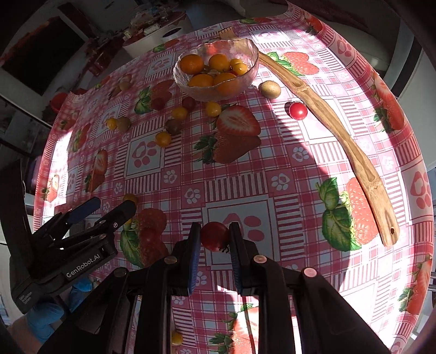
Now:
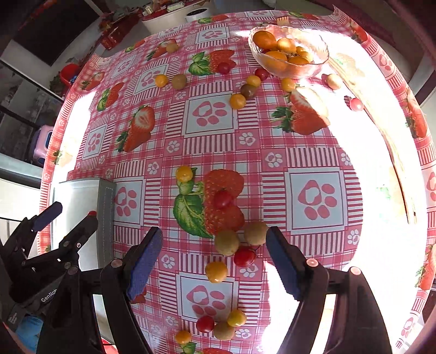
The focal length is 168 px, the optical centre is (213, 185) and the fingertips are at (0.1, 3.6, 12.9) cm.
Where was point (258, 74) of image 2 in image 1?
[185, 104]
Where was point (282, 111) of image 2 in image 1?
[205, 141]
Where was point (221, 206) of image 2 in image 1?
[148, 242]
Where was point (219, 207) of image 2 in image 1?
[147, 242]
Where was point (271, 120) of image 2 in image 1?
[193, 153]
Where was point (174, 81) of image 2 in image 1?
[119, 125]
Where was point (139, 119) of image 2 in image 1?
[97, 162]
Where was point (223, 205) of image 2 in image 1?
[148, 240]
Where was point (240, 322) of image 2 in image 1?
[179, 342]
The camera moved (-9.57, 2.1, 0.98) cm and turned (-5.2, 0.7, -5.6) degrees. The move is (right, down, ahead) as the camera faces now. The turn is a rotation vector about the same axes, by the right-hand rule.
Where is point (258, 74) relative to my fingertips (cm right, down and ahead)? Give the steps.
Match in image 1: (185, 104)
Lens distortion: too large to triangulate
Depth by eye ≈ 19.3 cm
Right of the camera ≈ 6.4 cm
Down from the camera ≈ -15.8 cm
Offset = (right, down, depth) − fingertips = (6.4, -15.8, 19.3) − (0.1, 3.6, 12.9) = (6.3, -19.4, 6.4) cm
Between the fingers? no
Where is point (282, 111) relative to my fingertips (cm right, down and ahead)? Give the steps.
Match in image 1: (205, 141)
Lens distortion: too large to triangulate
Depth by eye ≈ 19.0 cm
Right of the camera ≈ 8.9 cm
Down from the camera ≈ -9.7 cm
Offset = (right, down, depth) − fingertips = (8.9, -9.7, 19.0) − (0.1, 3.6, 12.9) = (8.8, -13.3, 6.1) cm
Between the fingers? no
